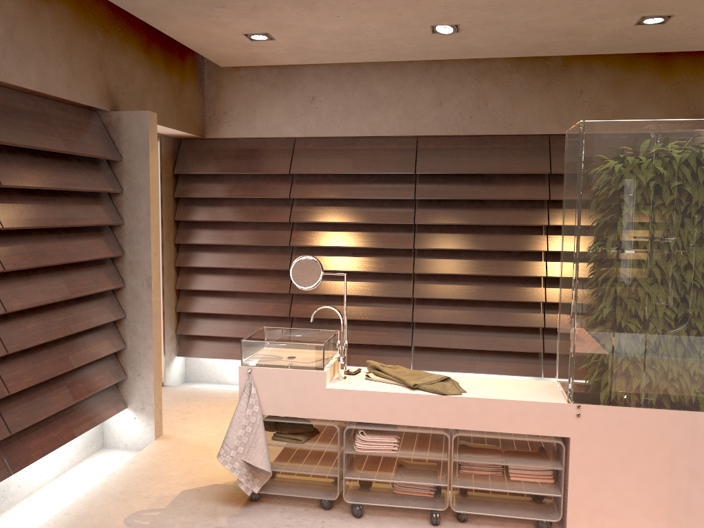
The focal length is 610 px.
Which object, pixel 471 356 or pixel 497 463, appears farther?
pixel 471 356

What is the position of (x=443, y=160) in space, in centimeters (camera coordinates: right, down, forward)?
(69, -78, 461)

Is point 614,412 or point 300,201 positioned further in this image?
point 300,201

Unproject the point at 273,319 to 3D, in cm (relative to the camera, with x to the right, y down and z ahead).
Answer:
(-64, 45, 499)

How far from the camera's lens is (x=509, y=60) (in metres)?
4.48

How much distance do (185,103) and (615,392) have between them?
3.58 metres

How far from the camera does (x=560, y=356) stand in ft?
9.34

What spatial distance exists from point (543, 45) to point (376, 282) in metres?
2.05

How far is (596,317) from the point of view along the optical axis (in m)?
2.58

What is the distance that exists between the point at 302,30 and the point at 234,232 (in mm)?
1848

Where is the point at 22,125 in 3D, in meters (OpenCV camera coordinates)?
(-1.56, -0.66, 2.89)

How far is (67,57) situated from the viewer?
10.6 feet

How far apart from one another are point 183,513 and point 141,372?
1.13 meters

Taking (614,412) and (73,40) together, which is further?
(73,40)

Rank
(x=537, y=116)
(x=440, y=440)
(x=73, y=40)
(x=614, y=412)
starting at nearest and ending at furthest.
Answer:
(x=614, y=412), (x=440, y=440), (x=73, y=40), (x=537, y=116)

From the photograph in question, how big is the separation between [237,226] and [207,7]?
2.02 m

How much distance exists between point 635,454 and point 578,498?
0.31 metres

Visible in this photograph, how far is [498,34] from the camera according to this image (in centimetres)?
370

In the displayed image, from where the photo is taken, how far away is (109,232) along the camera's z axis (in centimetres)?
366

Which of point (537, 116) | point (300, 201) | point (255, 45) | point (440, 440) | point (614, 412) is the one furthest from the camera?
point (300, 201)

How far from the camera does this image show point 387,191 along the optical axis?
467cm

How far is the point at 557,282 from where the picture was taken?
455cm

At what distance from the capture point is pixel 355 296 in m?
4.86
